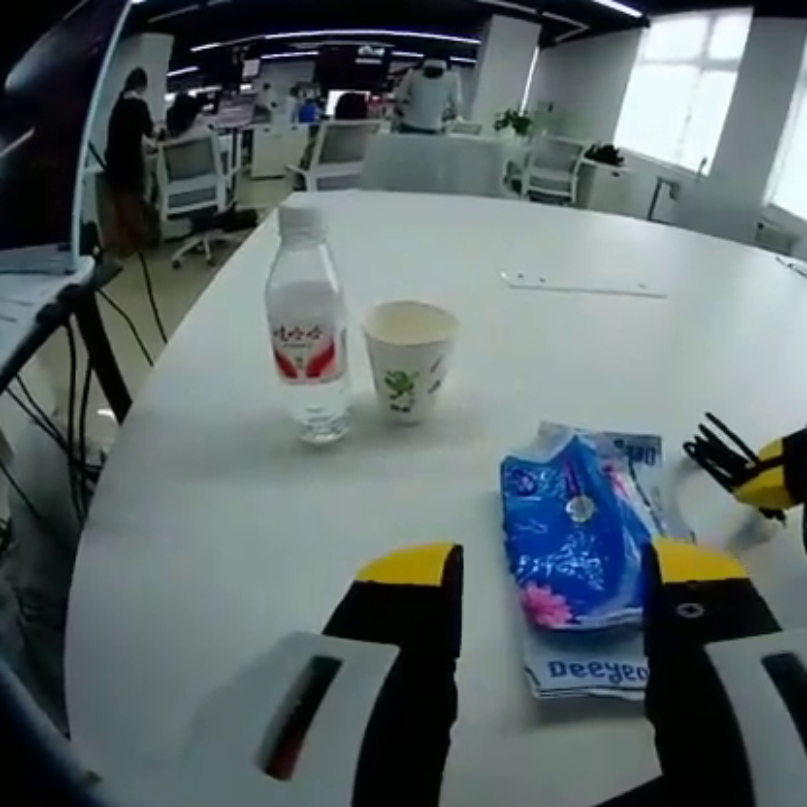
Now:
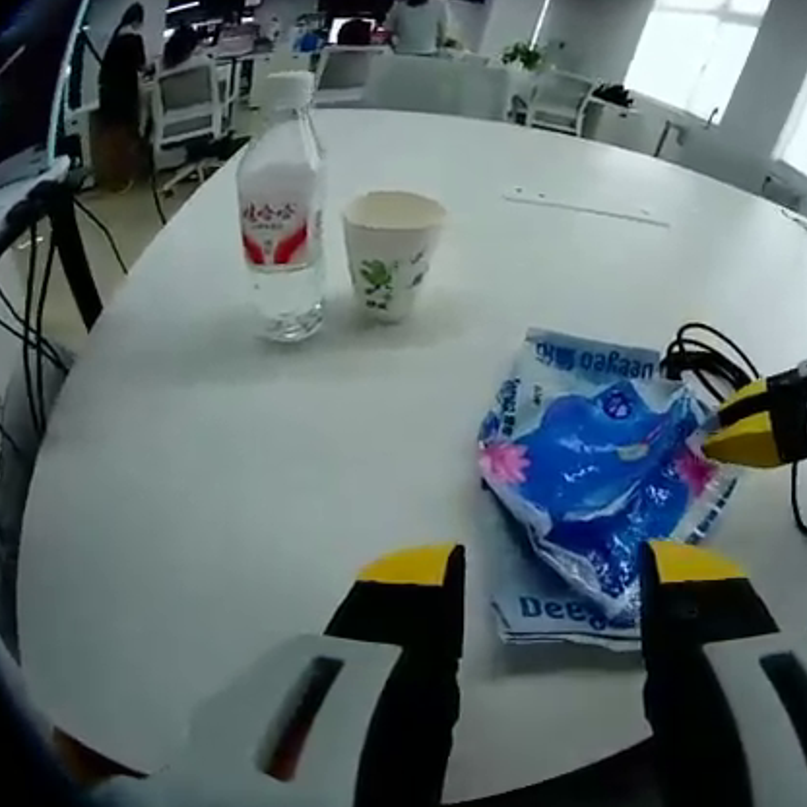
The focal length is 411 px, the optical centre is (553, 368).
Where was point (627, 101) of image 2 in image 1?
[618, 160]
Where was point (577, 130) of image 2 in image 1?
[572, 194]
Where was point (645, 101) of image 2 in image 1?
[635, 158]
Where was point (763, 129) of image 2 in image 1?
[751, 174]
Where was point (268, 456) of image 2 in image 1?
[315, 550]
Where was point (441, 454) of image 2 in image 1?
[470, 543]
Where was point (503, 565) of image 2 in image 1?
[532, 635]
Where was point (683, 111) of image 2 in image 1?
[673, 165]
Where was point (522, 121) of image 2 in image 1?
[518, 188]
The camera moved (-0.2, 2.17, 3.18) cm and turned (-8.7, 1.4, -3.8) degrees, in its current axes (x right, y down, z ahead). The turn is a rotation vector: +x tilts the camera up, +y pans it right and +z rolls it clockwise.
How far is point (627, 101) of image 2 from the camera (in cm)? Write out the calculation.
In image 1: (618, 160)
Lens distortion: too large to triangulate
Depth by eye ≈ 305.4 cm
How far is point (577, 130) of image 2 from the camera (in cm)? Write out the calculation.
In image 1: (572, 194)
Lens distortion: too large to triangulate
Depth by eye ≈ 300.3 cm
